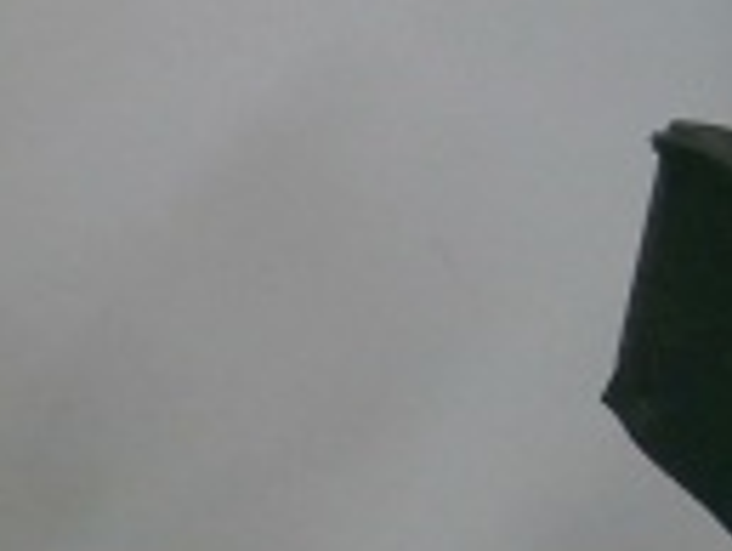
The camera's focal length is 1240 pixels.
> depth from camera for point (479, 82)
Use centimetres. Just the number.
19.3
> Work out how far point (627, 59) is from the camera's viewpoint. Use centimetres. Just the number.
20.2
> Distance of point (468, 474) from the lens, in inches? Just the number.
6.9
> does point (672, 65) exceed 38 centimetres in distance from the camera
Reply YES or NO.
NO
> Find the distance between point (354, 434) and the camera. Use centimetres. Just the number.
17.4
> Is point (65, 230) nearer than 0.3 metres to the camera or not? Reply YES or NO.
YES
